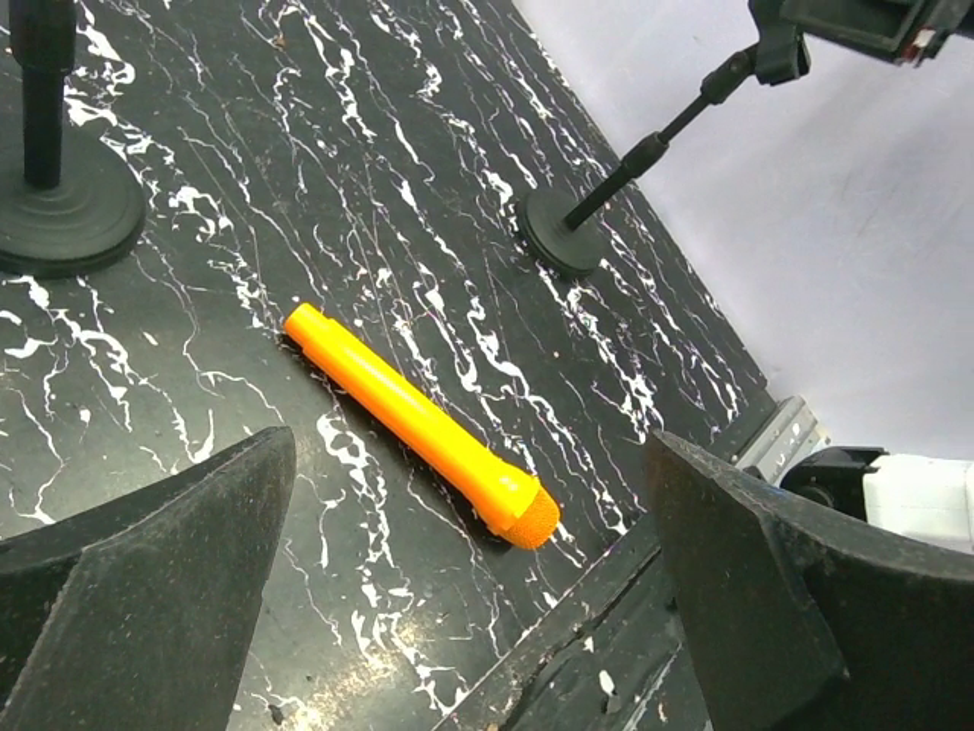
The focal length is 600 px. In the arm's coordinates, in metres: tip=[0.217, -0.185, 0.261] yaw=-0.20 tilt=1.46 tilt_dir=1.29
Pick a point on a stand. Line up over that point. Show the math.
Stand: pixel (72, 204)
Where the gripper would land: (223, 603)
Offset right in the image ≈ -0.139 m
Offset up in the image ≈ 0.207 m
Image right, in the arm's axes = (cos(yaw), sin(yaw)) = (cos(-0.20), sin(-0.20)) = (0.980, -0.199)
Image up, in the arm's axes = (-sin(yaw), cos(yaw)) = (0.199, 0.980)
Move = offset right · image right + offset up · image up = -0.139 · (0.980, -0.199) + 0.207 · (0.199, 0.980) = (-0.095, 0.231) m
Target = tip + move = (0.217, -0.185) + (-0.095, 0.231) = (0.122, 0.046) m
Distance to move = √((-0.095)² + 0.231²) = 0.250 m
Lined up already (within 0.02 m)? 0.250 ≥ 0.02, so no
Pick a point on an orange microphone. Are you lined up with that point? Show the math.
Orange microphone: pixel (509, 498)
Where the gripper would land: (223, 603)
Offset right in the image ≈ 0.160 m
Offset up in the image ≈ 0.077 m
Image right, in the arm's axes = (cos(yaw), sin(yaw)) = (cos(-0.20), sin(-0.20)) = (0.980, -0.199)
Image up, in the arm's axes = (-sin(yaw), cos(yaw)) = (0.199, 0.980)
Move = offset right · image right + offset up · image up = 0.160 · (0.980, -0.199) + 0.077 · (0.199, 0.980) = (0.172, 0.044) m
Target = tip + move = (0.217, -0.185) + (0.172, 0.044) = (0.389, -0.141) m
Distance to move = √(0.172² + 0.044²) = 0.178 m
Lined up (within 0.02 m)? 0.178 ≥ 0.02, so no
